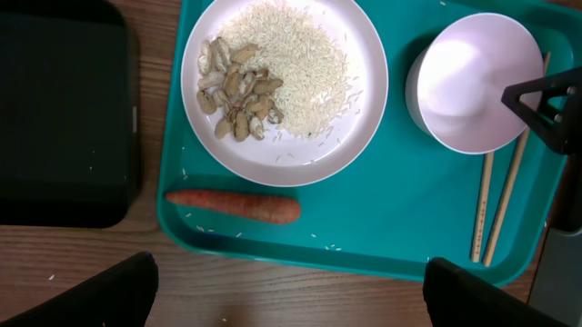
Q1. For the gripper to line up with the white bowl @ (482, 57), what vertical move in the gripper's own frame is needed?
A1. 40mm up.

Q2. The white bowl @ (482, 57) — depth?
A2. 286mm.

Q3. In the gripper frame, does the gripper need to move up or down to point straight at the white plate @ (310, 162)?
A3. Down.

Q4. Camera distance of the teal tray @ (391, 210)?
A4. 320mm.

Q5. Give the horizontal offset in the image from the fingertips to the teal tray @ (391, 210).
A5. 108mm to the right.

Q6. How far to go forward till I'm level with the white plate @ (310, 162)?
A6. 196mm.

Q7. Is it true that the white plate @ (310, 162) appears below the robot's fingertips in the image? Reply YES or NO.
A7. NO.

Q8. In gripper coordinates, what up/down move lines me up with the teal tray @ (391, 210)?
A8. 113mm down.

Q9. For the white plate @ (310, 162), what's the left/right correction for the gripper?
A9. 18mm to the right.

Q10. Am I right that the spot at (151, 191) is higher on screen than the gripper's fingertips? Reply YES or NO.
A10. YES.

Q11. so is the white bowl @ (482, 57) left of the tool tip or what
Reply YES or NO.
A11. NO.

